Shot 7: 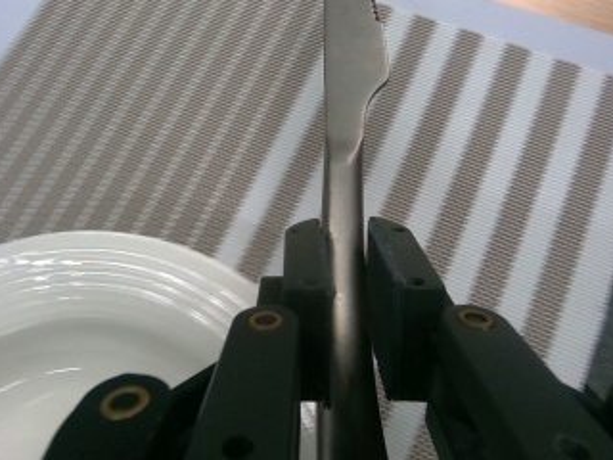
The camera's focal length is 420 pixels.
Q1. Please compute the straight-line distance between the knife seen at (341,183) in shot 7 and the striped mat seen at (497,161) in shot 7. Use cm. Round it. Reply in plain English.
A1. I'd say 9cm.

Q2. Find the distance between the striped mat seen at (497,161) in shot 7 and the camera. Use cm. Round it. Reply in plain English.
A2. I'd say 18cm.

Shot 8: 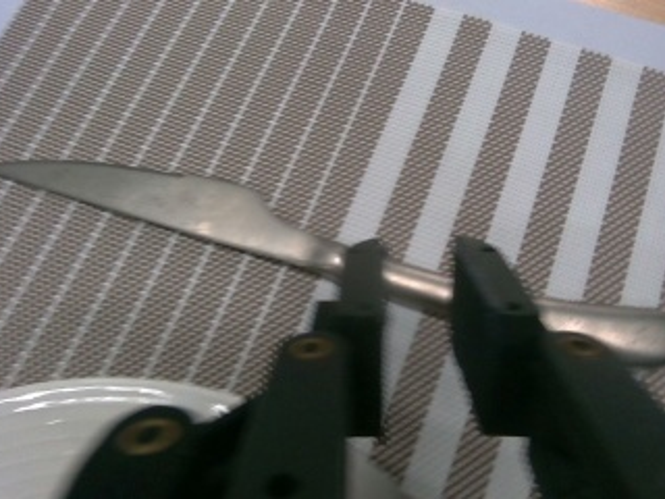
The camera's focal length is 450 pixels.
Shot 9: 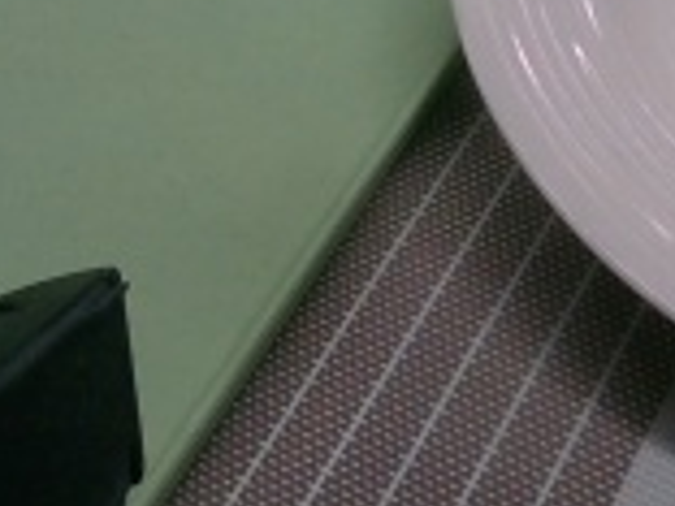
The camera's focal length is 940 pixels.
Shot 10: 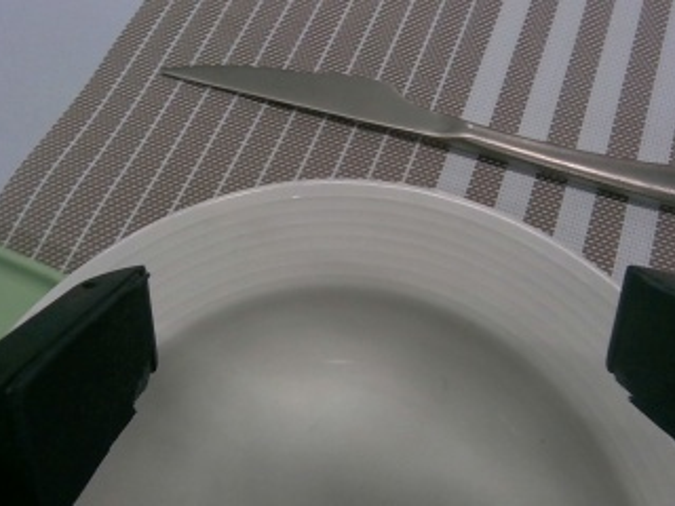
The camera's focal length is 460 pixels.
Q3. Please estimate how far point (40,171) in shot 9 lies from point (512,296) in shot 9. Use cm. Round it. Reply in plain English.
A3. That's roughly 11cm.

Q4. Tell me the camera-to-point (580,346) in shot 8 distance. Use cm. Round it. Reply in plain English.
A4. Approximately 7cm.

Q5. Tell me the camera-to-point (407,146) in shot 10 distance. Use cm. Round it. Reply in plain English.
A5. It's roughly 18cm from the lens.

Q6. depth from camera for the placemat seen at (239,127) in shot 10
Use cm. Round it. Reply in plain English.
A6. About 18cm.

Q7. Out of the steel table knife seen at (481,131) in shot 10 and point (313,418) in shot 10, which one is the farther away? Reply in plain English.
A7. The more distant is the steel table knife seen at (481,131) in shot 10.

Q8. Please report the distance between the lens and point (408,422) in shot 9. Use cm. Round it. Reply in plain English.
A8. Depth: 18cm.

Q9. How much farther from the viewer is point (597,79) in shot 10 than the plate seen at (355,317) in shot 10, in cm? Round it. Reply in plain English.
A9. 5cm more distance.

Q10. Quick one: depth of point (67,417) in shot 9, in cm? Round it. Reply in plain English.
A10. About 8cm.

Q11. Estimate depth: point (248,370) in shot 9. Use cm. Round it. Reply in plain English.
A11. 19cm from the camera.

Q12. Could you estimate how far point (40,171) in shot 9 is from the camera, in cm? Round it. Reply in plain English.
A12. Roughly 22cm.

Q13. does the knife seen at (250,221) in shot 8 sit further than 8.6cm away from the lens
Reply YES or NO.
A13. YES.

